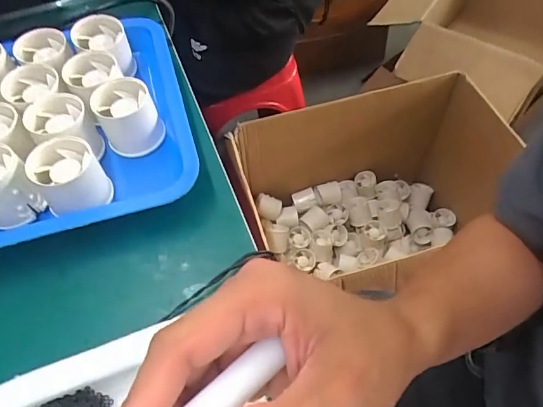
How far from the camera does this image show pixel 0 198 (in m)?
0.352

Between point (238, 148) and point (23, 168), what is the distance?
54.6 cm

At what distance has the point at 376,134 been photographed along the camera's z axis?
1.021 meters

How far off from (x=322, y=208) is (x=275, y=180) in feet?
0.462

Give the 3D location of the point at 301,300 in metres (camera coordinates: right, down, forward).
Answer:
(0.012, 0.040, 0.182)

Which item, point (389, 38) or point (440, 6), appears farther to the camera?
point (389, 38)

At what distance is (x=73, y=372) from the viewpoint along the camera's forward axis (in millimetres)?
284

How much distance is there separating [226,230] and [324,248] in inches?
25.97

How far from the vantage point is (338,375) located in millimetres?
170

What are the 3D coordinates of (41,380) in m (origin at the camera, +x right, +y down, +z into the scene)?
(-0.146, 0.113, 0.280)

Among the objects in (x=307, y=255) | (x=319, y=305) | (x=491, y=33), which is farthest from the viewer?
(x=491, y=33)

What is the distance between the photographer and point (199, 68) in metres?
0.786

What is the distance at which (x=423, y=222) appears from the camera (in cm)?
111.5

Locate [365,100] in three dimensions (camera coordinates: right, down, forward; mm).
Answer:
(194, -212, 906)

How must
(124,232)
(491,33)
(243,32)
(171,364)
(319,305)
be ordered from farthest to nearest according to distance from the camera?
(491,33)
(243,32)
(124,232)
(319,305)
(171,364)

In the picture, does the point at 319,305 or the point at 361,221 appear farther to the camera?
the point at 361,221

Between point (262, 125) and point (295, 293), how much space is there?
0.714 m

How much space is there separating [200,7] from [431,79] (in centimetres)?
49.3

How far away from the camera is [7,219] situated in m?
0.369

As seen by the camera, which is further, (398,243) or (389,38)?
(389,38)

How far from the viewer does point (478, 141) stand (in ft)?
3.553

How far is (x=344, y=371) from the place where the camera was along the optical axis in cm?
17.2
